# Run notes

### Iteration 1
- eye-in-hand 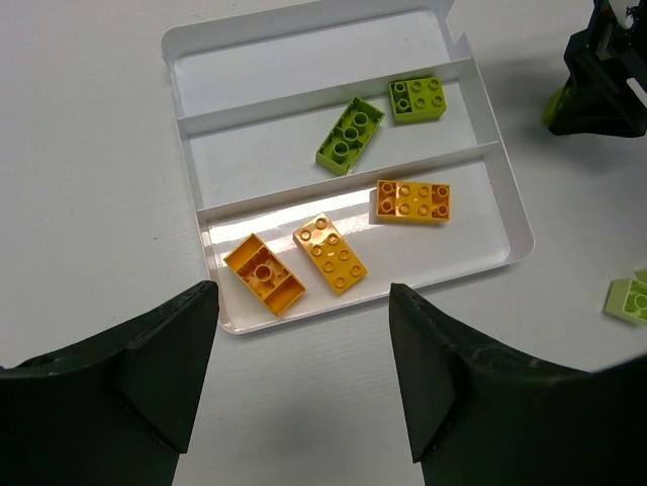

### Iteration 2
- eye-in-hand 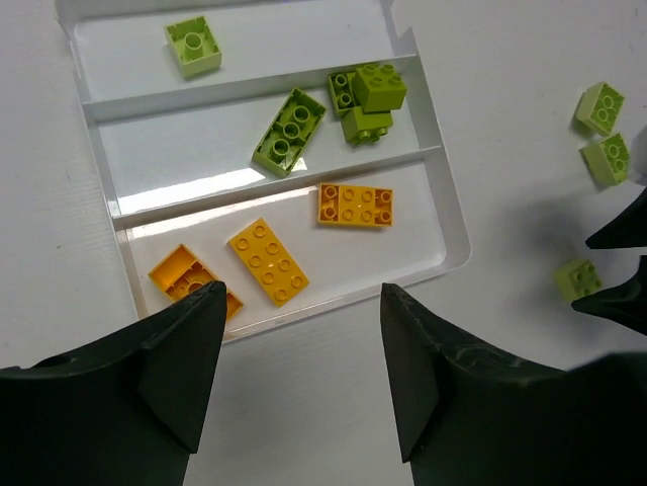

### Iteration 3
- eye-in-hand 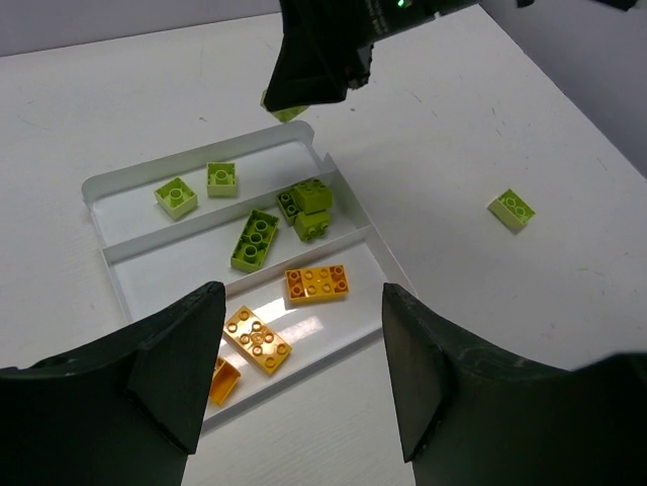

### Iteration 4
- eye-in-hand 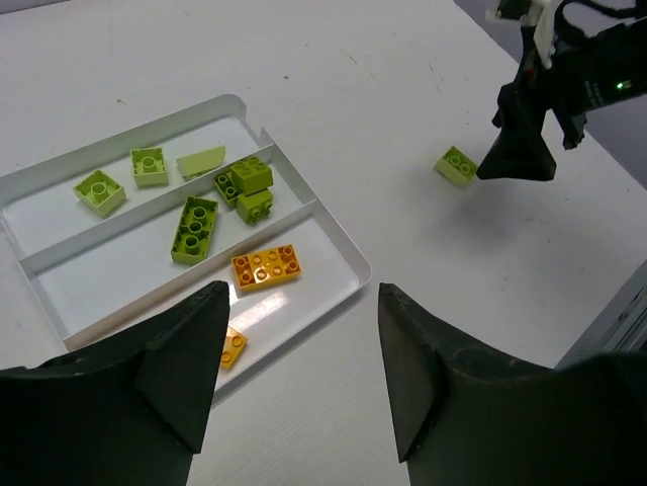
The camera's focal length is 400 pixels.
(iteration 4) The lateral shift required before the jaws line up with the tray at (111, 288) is 18.4 centimeters to the left.
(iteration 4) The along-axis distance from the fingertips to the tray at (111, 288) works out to 11.7 centimeters.
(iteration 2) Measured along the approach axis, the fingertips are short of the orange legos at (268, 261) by 10.1 centimeters.
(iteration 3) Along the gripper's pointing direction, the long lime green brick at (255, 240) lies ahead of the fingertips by 19.6 centimeters.
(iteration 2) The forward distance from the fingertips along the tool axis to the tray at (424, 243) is 14.8 centimeters.
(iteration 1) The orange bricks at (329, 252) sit 32.7 centimeters from the camera.
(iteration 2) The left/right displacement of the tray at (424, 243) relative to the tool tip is 10.3 centimeters to the right.
